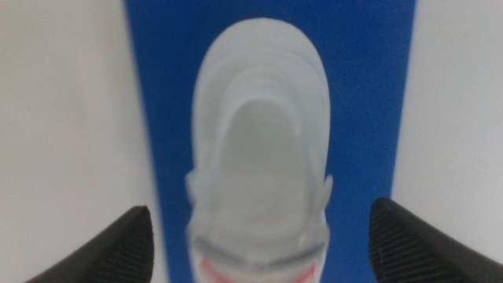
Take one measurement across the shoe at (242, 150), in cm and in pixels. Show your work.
Physical size ≈ 6.4 cm
Edge pixels: (192, 150), (327, 150)
Size in the image = 327 - 192 = 135 px
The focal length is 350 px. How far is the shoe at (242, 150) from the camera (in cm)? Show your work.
Distance = focal length × physical size / size in the image = 350 × 6.4 / 135 = 16.6 cm
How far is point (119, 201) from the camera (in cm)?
18.3
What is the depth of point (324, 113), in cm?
16.0
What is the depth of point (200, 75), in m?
0.158
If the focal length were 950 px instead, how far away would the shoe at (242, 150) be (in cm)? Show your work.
Distance = focal length × physical size / size in the image = 950 × 6.4 / 135 = 45.0 cm
